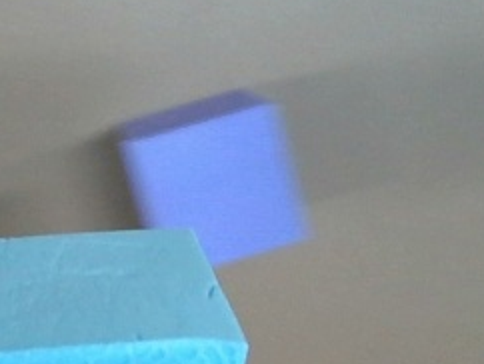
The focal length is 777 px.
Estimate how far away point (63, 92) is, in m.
0.362
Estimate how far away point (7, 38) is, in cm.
35.6
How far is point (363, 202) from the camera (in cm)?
38.3
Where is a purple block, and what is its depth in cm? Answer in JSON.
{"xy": [216, 178], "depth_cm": 31.5}
